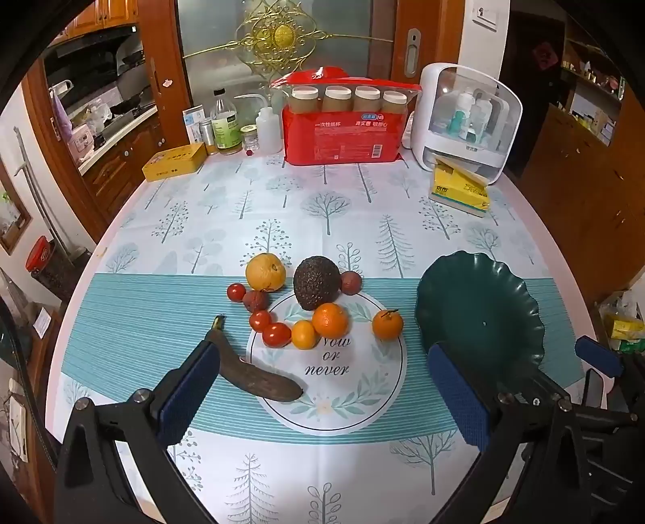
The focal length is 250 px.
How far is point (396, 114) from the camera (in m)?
0.44
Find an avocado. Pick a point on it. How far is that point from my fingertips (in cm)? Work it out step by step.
Where the fingertips would meet: pixel (320, 337), depth ≈ 13.1 cm
Avocado: pixel (317, 277), depth ≈ 30.1 cm
Ahead = object depth - fingertip depth = 30.1 - 13.1 = 17.0 cm
Right of the fingertips ≈ -0.5 cm
Down from the fingertips ≈ -3.0 cm
Straight-line distance = √(ahead² + right² + down²) = √(17.0² + (-0.5)² + (-3.0)²) = 17.3 cm
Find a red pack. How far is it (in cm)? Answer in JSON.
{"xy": [337, 137], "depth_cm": 48.1}
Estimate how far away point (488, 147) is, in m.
0.44
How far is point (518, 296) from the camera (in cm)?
31.4
